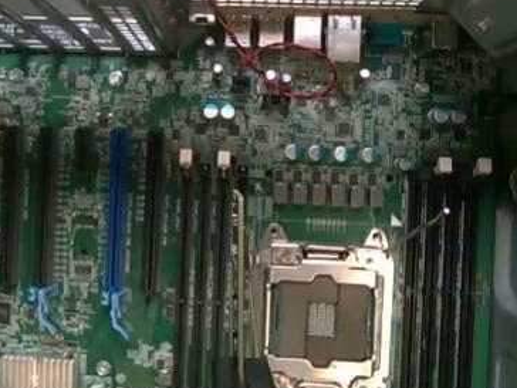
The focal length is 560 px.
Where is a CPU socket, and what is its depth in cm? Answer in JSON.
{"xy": [328, 319], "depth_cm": 30.9}
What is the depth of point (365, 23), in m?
0.30
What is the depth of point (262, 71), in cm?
31.4
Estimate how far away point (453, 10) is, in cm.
25.9
